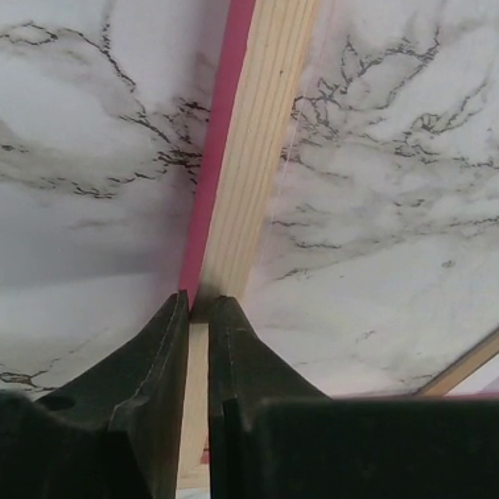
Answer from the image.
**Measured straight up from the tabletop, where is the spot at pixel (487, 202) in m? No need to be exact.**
0.00 metres

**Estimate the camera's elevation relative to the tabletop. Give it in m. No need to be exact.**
0.14 metres

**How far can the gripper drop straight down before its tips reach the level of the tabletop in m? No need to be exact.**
0.02 metres

